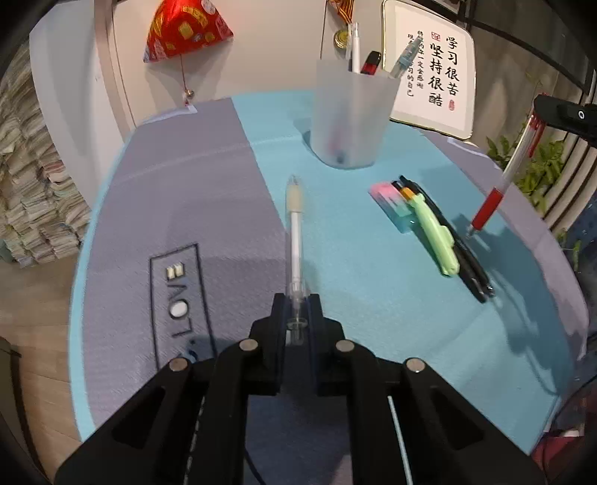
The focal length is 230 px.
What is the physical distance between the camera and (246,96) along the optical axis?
0.33 m

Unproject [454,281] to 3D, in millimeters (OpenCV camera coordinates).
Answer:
(117, 28, 142)

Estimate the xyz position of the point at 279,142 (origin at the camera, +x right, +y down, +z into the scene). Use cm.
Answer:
(-2.2, -10.9, 23.0)

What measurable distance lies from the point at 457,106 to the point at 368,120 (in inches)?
10.80

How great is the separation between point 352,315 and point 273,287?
1.94 inches

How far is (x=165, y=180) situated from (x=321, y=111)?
157 millimetres

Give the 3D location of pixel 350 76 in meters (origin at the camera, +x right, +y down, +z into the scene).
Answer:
(0.038, -0.126, 0.135)

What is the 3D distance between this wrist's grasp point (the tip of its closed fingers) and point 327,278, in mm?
24

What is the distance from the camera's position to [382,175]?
0.680ft

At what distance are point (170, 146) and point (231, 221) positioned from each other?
15.6 cm

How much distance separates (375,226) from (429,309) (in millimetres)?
74

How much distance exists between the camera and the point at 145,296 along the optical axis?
0.396 ft

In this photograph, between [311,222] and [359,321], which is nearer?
[359,321]

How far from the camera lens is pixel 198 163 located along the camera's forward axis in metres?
0.20

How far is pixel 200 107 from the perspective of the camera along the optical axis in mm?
298

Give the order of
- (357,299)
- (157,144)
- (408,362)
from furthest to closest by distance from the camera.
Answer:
(157,144) > (357,299) > (408,362)

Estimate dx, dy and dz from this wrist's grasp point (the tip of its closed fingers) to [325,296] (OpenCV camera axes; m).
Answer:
(0.016, -0.003, 0.002)

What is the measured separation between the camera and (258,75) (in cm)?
46.3

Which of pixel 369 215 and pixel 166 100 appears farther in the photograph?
pixel 166 100

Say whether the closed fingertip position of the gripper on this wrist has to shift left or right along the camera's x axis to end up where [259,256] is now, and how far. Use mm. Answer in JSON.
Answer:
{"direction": "left", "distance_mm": 26}

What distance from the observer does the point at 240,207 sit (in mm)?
170

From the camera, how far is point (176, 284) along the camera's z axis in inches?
5.07

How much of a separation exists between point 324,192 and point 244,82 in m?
0.49

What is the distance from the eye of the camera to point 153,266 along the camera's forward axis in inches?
5.28

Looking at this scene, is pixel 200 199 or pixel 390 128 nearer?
pixel 200 199

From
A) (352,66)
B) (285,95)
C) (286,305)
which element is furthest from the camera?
(285,95)

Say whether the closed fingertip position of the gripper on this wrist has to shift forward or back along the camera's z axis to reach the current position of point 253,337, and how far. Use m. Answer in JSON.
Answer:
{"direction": "back", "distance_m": 0.047}
